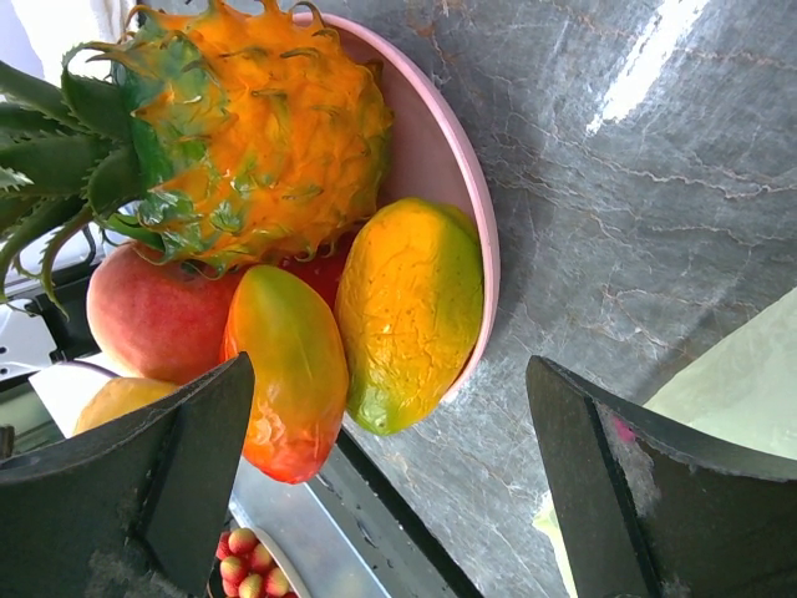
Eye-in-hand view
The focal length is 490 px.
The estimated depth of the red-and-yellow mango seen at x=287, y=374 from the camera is 174 mm.
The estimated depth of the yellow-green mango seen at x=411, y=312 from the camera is 178 mm.
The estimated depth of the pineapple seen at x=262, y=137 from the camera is 160 mm.
